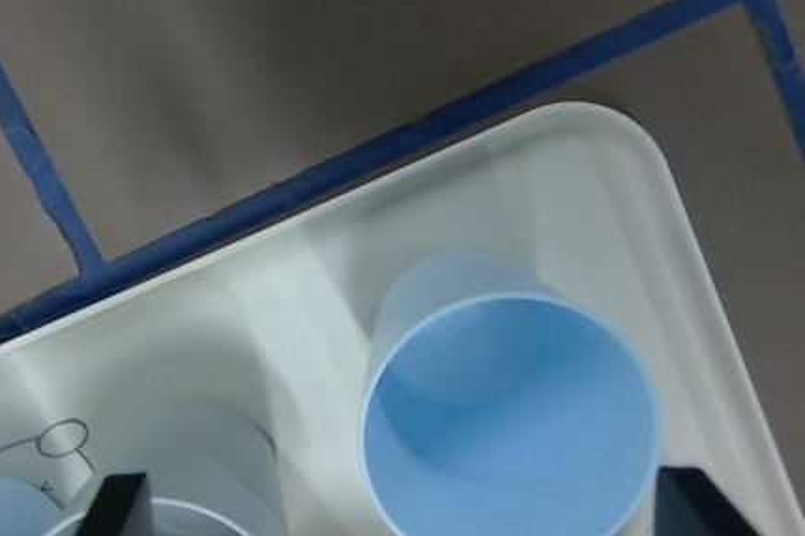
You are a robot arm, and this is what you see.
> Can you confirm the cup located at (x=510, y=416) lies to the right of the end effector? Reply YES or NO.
YES.
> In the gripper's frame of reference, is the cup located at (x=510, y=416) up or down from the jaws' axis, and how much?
Down: 2.3 cm.
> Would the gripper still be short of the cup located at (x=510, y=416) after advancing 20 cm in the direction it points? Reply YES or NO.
NO.
